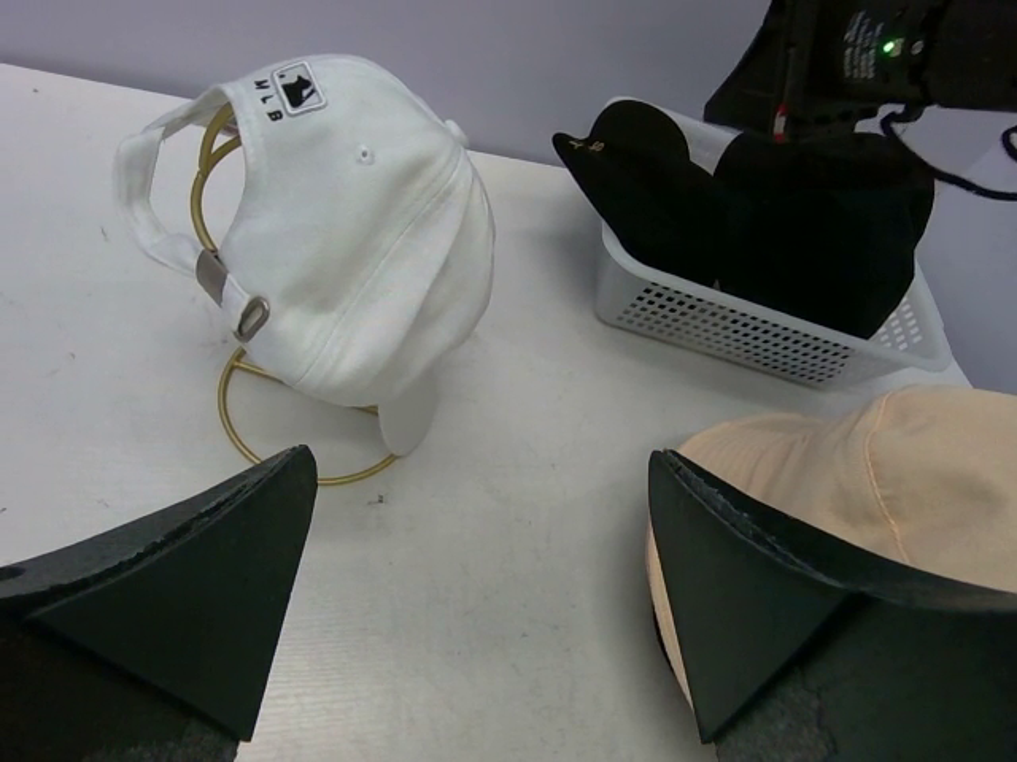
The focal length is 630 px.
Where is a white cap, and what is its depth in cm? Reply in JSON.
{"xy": [361, 234], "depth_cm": 26.9}
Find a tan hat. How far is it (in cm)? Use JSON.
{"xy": [909, 477], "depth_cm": 27.6}
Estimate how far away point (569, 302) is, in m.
0.601
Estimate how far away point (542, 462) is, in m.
0.491
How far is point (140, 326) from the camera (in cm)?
44.9
